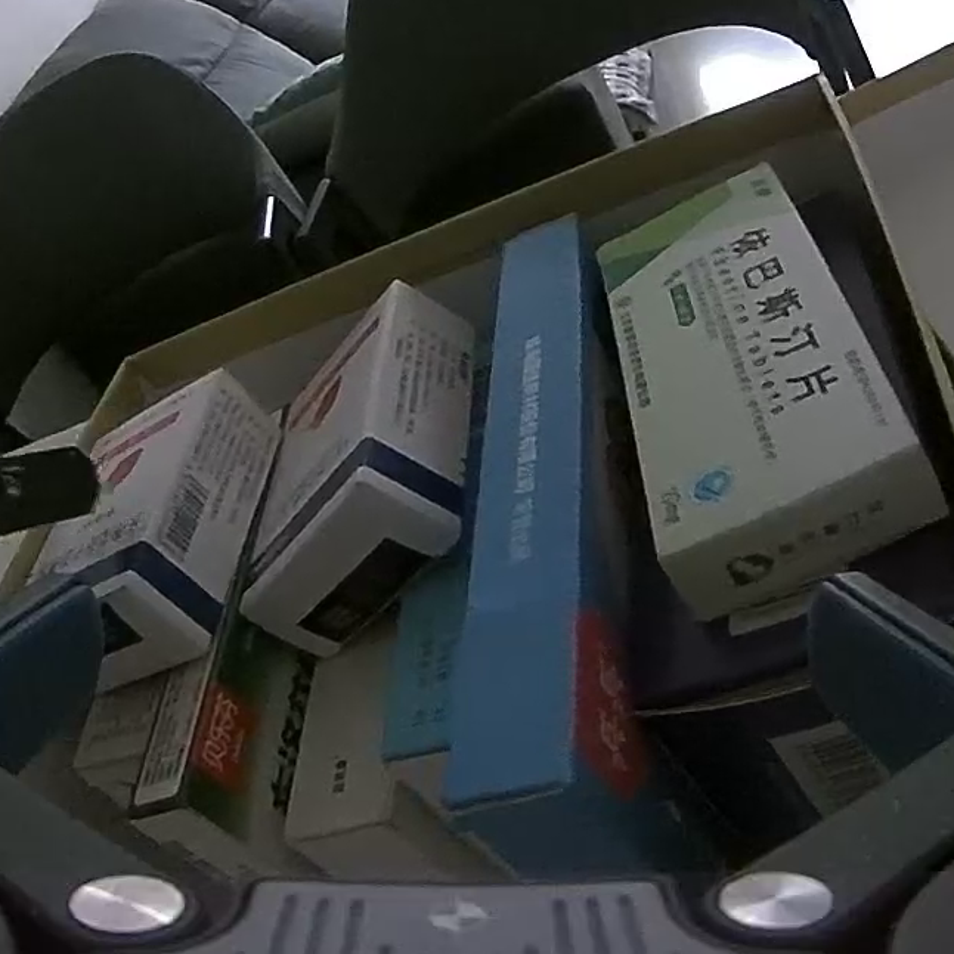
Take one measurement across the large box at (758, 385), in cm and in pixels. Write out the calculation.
Real size ≈ 5.0 cm
Edges: (637, 448), (863, 333)
Size in pixels = √((863 − 637)² + (448 − 333)²) = 254 px
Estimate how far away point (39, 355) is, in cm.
107.5
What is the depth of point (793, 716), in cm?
18.5
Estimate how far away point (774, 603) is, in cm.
19.3
